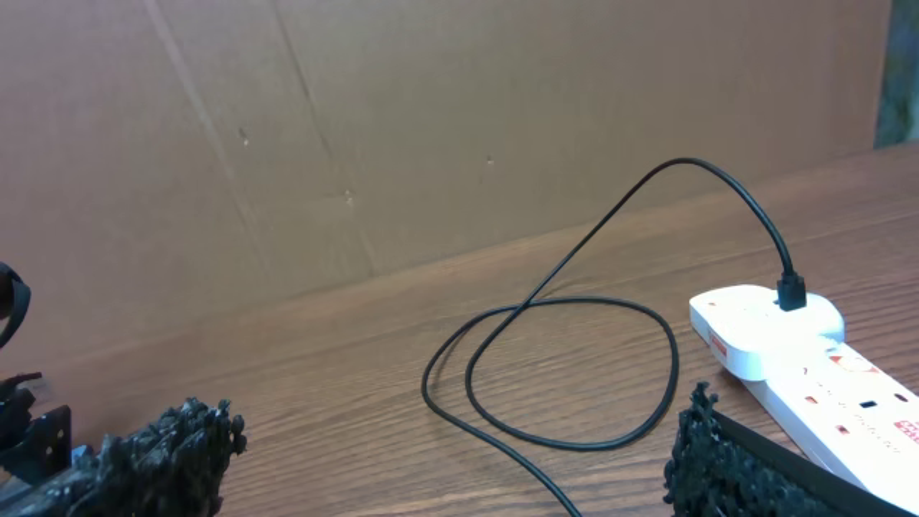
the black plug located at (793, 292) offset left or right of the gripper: 22.8 cm right.
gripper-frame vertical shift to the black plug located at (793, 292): 8.1 cm down.
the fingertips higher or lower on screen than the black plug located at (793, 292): Lower.
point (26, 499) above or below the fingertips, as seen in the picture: Below.
